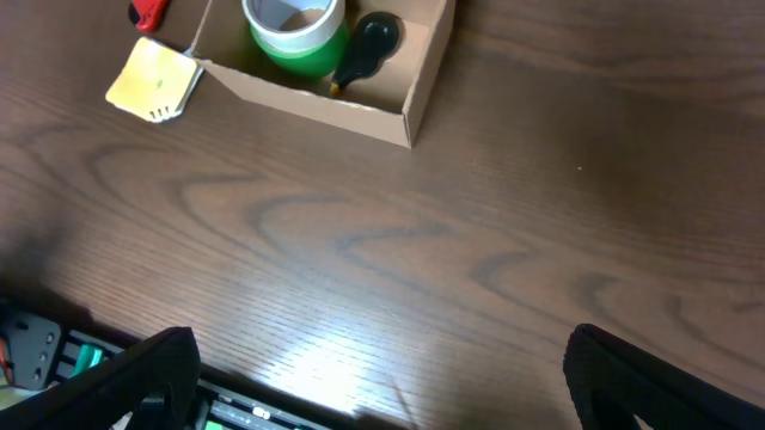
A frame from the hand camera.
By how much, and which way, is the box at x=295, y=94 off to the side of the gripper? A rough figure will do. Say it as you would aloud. seventy millimetres to the left
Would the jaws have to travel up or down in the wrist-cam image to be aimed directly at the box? up
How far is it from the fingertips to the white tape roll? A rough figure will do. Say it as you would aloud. two hundred ninety-four millimetres
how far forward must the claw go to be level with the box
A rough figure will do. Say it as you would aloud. two hundred fifty-five millimetres
